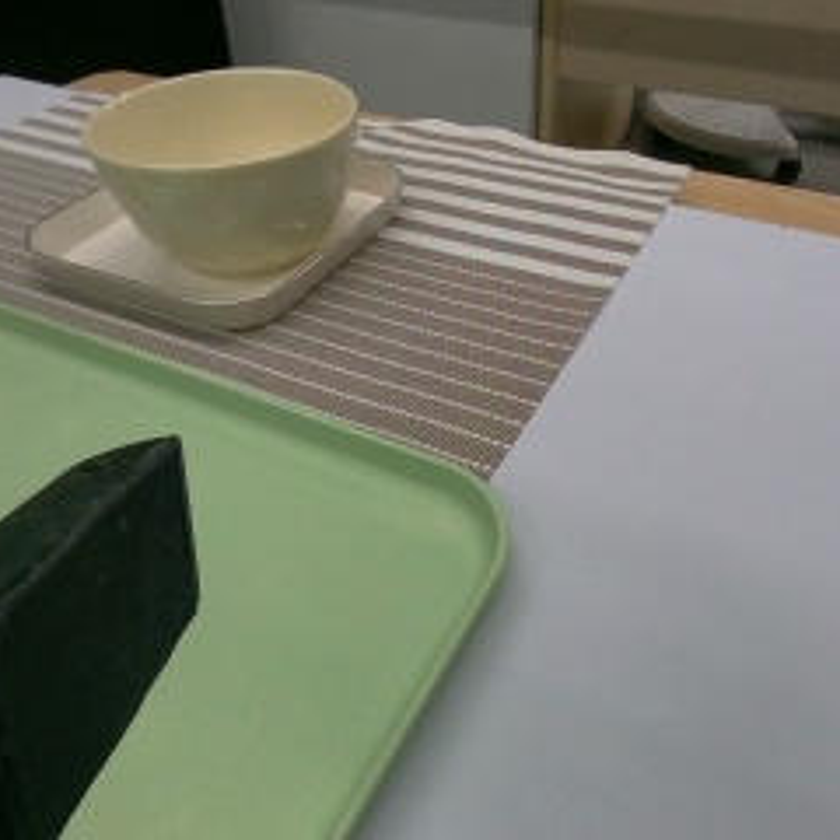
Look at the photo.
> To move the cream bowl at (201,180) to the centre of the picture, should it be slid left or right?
right
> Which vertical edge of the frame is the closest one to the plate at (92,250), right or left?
left
